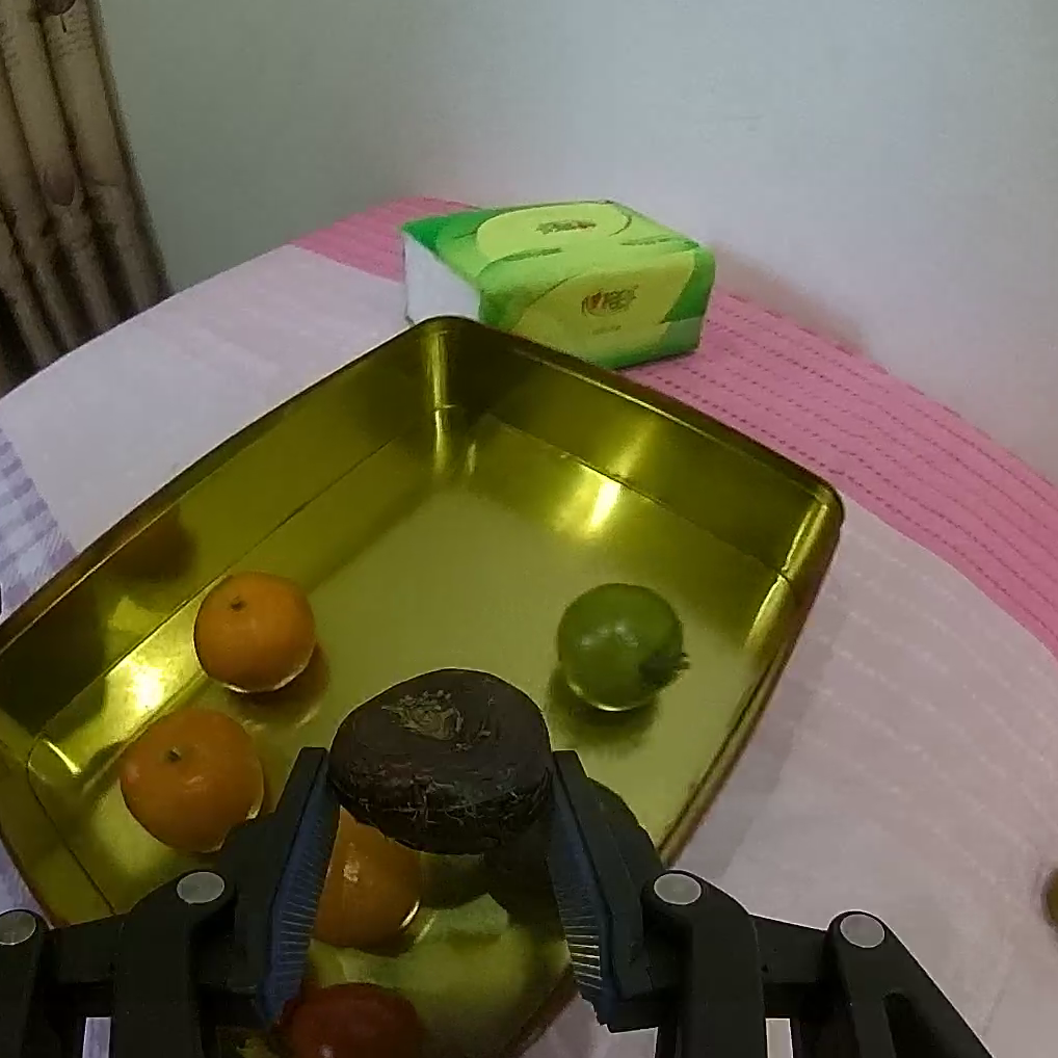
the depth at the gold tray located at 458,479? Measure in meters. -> About 0.250 m.
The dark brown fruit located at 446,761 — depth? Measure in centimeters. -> About 10.3 cm.
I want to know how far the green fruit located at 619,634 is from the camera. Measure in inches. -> About 6.7 in.
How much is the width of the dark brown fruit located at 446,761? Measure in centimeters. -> About 3.8 cm.
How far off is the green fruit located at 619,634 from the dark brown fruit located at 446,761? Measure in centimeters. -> About 8.4 cm.
